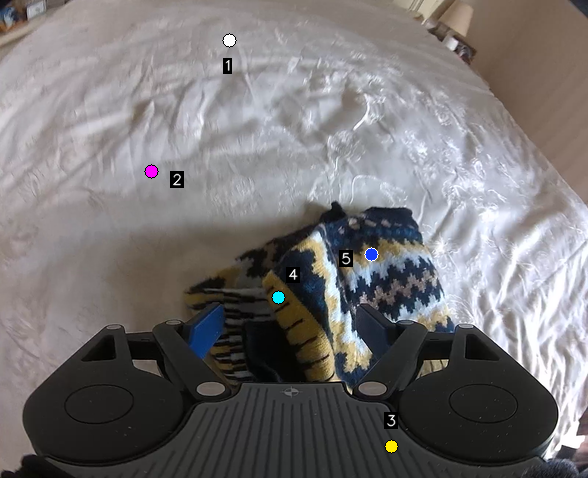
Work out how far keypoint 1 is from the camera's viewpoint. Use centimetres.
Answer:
around 39 centimetres
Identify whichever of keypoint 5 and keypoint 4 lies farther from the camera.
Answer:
keypoint 5
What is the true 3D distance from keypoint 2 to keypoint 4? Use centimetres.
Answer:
around 18 centimetres
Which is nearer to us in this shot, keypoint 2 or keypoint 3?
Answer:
keypoint 3
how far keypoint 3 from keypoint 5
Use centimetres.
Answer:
around 19 centimetres
